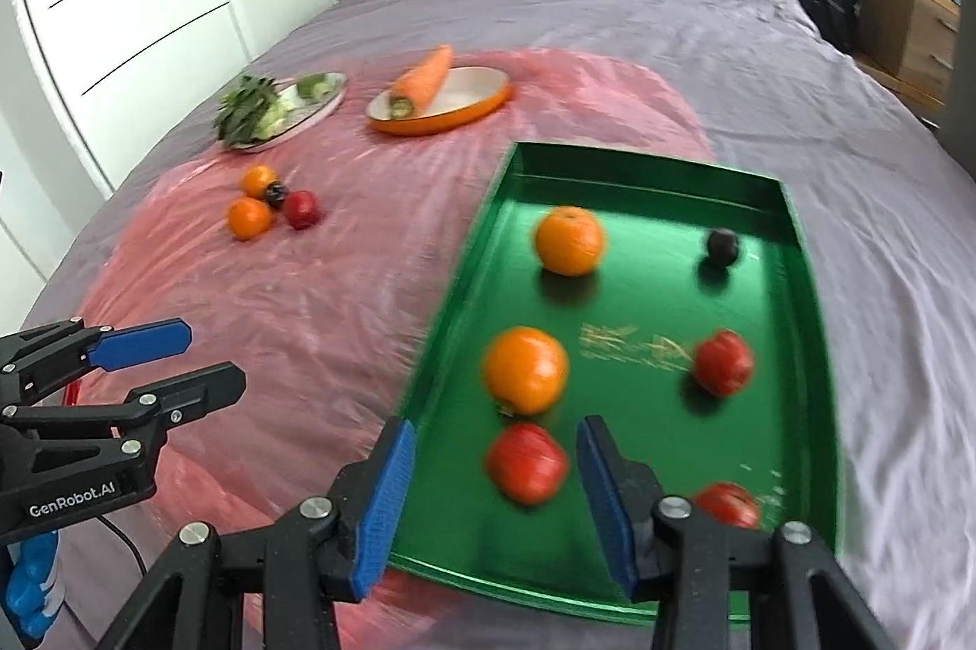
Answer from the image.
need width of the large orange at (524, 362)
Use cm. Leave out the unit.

4.2

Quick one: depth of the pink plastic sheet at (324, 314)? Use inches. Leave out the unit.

10.6

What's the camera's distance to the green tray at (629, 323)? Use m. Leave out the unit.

0.242

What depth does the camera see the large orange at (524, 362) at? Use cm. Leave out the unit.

19.8

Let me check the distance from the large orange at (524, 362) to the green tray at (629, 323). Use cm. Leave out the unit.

7.9

